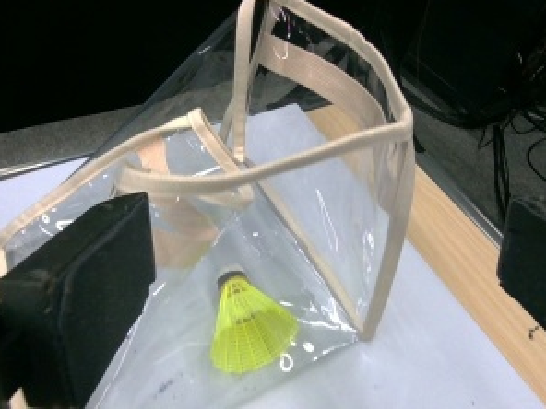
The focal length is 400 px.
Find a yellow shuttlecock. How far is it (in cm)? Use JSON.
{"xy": [257, 327], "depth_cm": 30.0}
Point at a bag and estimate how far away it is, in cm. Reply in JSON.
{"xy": [264, 151], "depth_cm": 45.5}
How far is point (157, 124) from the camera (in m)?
0.312
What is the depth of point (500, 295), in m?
0.380
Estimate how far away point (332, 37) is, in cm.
28.6
